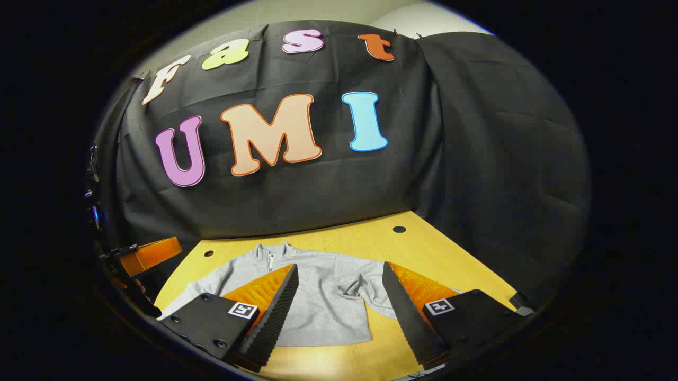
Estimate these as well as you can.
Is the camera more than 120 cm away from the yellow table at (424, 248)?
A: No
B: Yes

A

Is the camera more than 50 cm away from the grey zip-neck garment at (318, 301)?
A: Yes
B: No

B

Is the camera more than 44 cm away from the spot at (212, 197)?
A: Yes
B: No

A

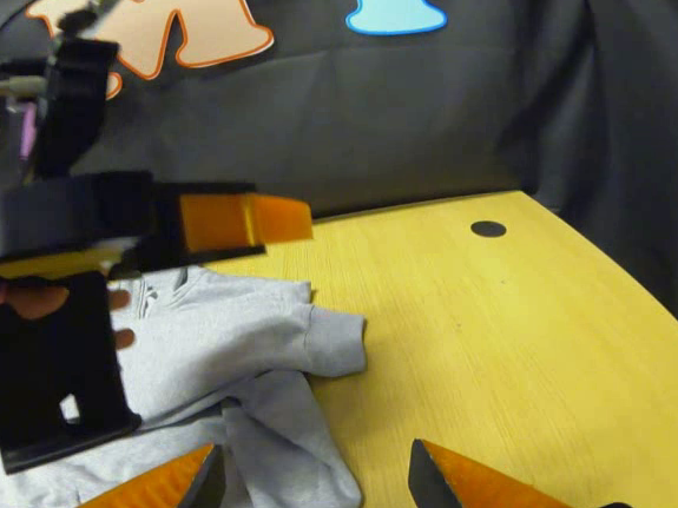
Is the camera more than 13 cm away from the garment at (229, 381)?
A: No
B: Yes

B

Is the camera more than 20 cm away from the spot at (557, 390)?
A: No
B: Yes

B

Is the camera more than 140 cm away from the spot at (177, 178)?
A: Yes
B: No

B

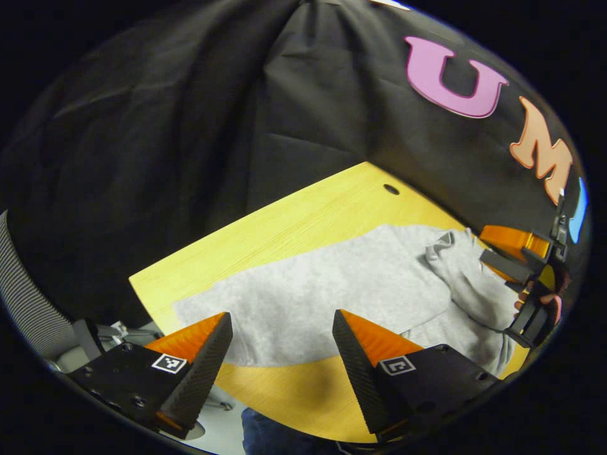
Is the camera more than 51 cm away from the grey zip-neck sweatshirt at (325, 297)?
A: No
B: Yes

A

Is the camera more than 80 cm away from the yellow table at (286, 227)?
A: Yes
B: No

B

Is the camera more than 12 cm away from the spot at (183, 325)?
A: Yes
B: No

A

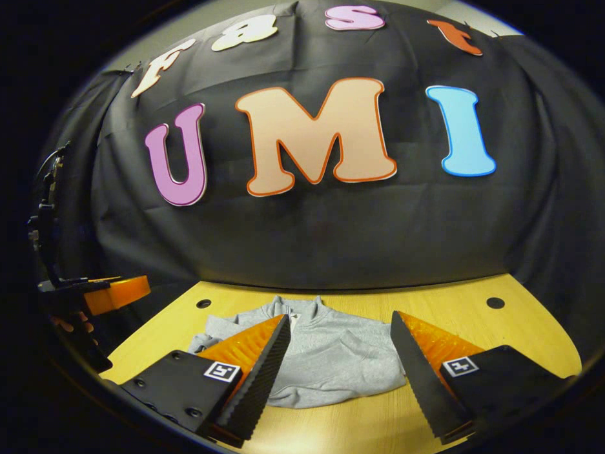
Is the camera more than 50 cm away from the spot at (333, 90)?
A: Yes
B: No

B

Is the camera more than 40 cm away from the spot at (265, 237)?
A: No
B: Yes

B

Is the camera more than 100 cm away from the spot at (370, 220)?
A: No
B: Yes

A

